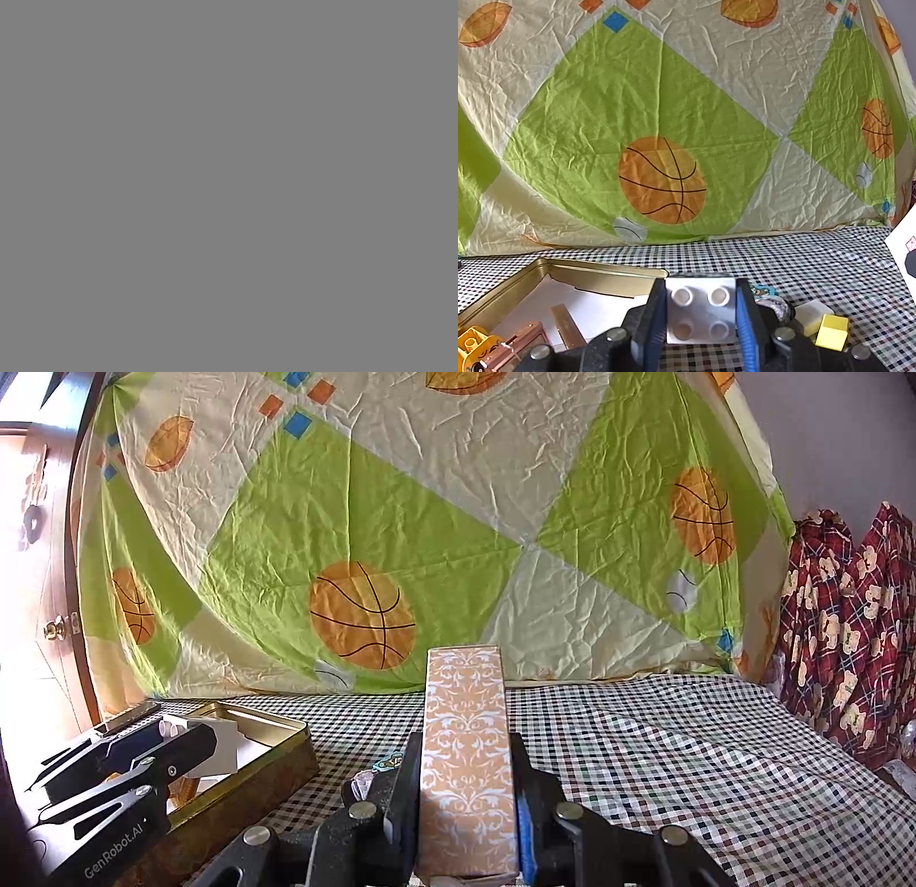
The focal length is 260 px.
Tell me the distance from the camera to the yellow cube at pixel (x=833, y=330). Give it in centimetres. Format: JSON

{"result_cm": 18.4}

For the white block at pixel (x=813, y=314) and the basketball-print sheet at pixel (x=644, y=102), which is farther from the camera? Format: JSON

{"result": "basketball-print sheet"}

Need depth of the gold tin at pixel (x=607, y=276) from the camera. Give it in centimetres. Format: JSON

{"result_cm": 30.1}

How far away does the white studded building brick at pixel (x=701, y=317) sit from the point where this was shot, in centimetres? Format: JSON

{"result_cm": 10.2}

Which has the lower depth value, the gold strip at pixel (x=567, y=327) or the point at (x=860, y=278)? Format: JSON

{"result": "gold strip at pixel (x=567, y=327)"}

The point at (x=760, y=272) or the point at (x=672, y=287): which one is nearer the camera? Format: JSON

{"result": "point at (x=672, y=287)"}

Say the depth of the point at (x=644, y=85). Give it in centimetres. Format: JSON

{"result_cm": 42.1}

